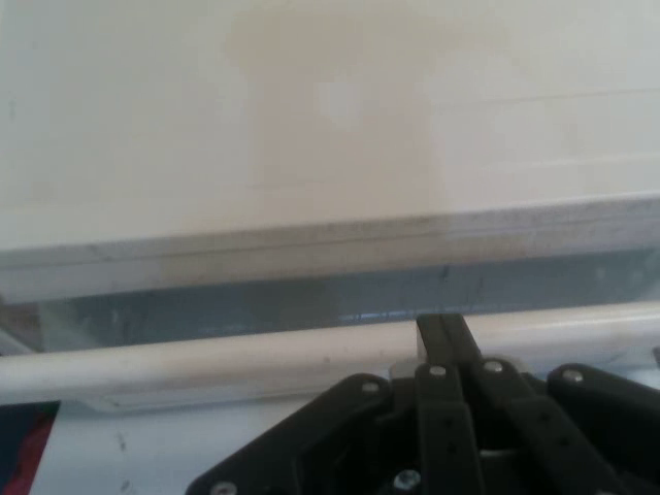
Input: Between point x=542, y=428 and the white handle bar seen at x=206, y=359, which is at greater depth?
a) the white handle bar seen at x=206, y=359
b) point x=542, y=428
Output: a)
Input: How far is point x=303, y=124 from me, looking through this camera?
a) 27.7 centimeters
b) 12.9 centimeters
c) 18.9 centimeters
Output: a)
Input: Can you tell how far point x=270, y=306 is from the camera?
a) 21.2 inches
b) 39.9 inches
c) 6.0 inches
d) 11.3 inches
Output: a)
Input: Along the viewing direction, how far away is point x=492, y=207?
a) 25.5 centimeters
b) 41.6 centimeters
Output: a)
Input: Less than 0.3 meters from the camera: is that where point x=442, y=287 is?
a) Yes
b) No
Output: b)
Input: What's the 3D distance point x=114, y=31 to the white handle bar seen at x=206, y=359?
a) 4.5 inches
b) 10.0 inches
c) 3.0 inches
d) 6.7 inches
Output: d)
